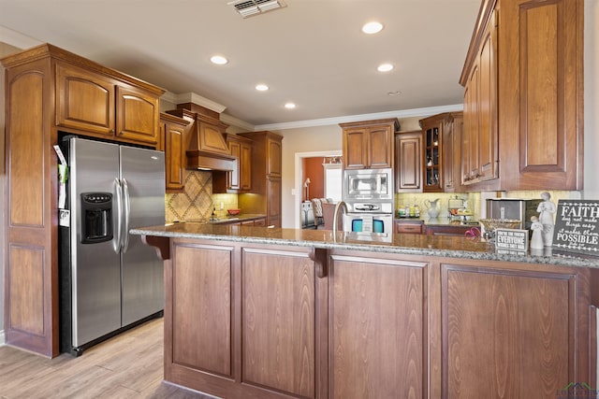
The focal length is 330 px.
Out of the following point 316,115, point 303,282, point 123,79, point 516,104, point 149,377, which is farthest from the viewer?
point 316,115

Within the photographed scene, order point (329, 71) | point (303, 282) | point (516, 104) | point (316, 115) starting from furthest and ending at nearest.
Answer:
point (316, 115), point (329, 71), point (303, 282), point (516, 104)

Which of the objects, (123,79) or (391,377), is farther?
(123,79)

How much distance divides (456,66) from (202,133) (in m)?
3.24

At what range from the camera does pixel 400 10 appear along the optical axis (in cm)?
249

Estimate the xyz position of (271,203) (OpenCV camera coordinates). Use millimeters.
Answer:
(-511, 69, 6027)

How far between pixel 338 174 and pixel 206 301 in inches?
341

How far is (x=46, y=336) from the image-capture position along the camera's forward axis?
261cm

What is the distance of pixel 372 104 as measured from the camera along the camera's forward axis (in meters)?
5.00

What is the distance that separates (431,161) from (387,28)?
9.14ft

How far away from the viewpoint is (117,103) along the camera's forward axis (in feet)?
9.96

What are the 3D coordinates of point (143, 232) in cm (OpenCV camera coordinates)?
(-99, 21, 207)

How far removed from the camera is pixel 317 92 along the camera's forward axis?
14.5 feet

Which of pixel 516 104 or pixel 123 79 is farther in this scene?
pixel 123 79

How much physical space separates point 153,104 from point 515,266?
3.45 m

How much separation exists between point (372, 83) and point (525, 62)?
273 cm

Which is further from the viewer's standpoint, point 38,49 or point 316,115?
point 316,115

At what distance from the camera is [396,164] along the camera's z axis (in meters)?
5.30

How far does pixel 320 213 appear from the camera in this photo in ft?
32.4

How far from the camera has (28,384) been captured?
224 centimetres

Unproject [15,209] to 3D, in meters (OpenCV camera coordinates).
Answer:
(-2.42, 0.09, 2.77)

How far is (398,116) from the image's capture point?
545cm

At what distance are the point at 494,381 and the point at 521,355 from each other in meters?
0.17
